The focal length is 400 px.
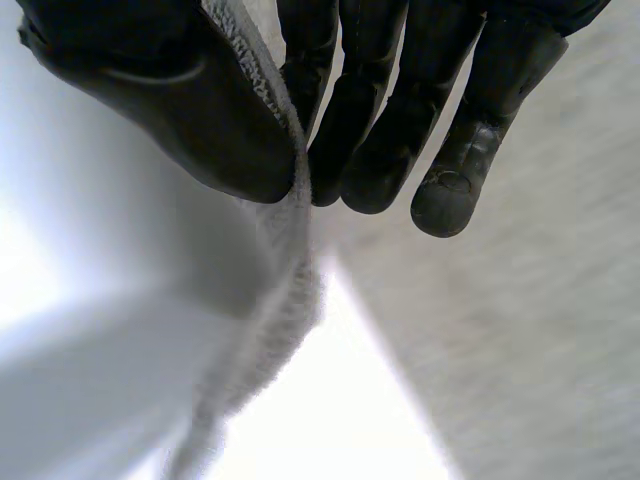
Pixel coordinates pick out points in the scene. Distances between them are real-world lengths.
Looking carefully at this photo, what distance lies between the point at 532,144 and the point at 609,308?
235mm

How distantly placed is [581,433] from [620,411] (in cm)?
5.8

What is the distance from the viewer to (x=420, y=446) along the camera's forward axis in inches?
21.60

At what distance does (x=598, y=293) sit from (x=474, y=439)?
28.2cm

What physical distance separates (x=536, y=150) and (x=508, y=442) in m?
0.423

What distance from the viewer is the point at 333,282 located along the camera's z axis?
0.603 metres

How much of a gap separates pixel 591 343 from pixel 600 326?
0.026m

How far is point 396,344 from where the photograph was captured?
63.5 cm

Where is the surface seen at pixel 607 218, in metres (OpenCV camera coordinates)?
(0.369, -0.023, 0.494)

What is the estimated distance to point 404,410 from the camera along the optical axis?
22.25 inches

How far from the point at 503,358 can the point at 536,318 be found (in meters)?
0.076

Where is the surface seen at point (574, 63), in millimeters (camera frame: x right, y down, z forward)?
(326, -219, 493)

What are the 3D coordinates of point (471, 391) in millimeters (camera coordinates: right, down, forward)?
(234, 234, 591)

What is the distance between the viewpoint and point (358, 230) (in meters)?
0.644

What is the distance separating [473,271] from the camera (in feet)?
1.875

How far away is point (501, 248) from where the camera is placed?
1.812ft

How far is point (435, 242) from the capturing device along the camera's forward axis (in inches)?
23.29

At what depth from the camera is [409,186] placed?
59.8 centimetres
